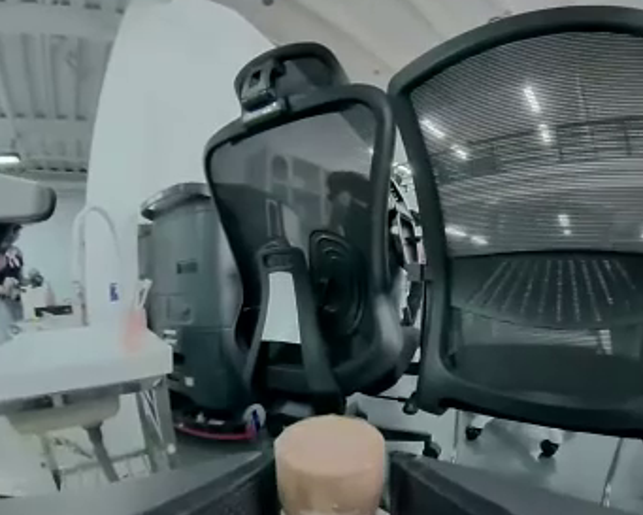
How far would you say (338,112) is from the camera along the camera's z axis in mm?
562

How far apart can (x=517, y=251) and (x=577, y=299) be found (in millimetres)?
121

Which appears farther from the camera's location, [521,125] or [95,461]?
[95,461]

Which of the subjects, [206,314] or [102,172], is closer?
[206,314]

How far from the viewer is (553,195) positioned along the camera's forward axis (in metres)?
0.350

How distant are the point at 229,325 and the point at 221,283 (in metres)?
0.164

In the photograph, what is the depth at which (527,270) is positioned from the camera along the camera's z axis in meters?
0.394

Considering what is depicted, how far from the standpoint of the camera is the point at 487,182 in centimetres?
41.5

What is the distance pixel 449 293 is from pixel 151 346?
62.6 cm

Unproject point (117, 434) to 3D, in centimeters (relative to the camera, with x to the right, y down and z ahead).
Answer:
(-88.1, 70.6, 91.6)

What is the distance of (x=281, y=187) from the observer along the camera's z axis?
67.1cm

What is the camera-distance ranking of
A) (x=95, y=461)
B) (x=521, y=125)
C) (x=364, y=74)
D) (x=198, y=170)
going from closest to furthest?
(x=521, y=125), (x=95, y=461), (x=198, y=170), (x=364, y=74)

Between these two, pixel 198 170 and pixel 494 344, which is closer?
pixel 494 344

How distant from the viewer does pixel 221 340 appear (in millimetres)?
1040

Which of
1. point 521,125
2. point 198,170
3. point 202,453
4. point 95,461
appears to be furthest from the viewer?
point 198,170

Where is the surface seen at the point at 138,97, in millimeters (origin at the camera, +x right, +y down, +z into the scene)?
(-982, -894, 1350)

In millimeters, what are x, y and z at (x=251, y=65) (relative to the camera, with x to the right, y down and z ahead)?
(-167, -461, 628)

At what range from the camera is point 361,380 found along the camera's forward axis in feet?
1.905

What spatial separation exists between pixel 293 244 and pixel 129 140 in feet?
4.099

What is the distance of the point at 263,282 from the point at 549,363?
0.584 metres

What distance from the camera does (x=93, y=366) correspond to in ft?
1.417

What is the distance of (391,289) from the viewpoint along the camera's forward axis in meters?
0.628

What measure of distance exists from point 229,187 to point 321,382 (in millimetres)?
538
